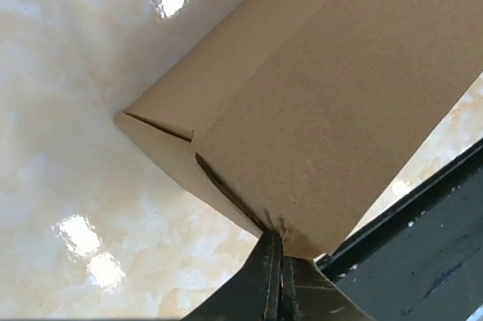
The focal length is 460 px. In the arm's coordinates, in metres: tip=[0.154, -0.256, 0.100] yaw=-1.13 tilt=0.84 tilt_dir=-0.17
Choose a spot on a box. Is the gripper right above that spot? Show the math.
Box: pixel (300, 106)
Going straight down, the gripper lands at: (185, 191)
Gap right in the image ~ -0.004 m
Gap up in the image ~ 0.045 m
Image right, in the arm's axes = (cos(yaw), sin(yaw)) = (cos(-1.13), sin(-1.13)) = (0.427, -0.904)
Image up, in the arm's axes = (-sin(yaw), cos(yaw)) = (0.904, 0.427)
Move = gap right * image right + gap up * image up = -0.004 * (0.427, -0.904) + 0.045 * (0.904, 0.427) = (0.039, 0.023) m
New position = tip + move = (0.154, -0.256) + (0.039, 0.023) = (0.193, -0.233) m
Length of the move = sqrt(0.039**2 + 0.023**2) = 0.045 m
Lined up (within 0.02 m)? 0.045 >= 0.02, so no
